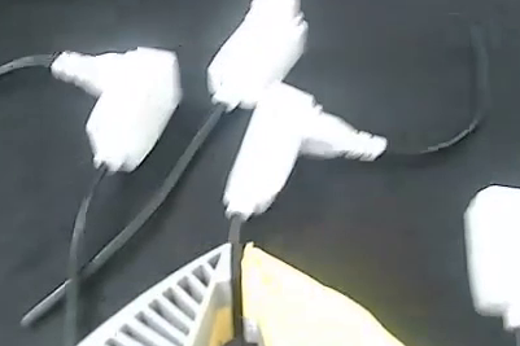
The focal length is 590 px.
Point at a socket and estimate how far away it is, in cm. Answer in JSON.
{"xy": [516, 248], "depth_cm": 23.1}
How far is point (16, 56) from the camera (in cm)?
30.3
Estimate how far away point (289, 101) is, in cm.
25.6
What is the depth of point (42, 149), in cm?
26.9
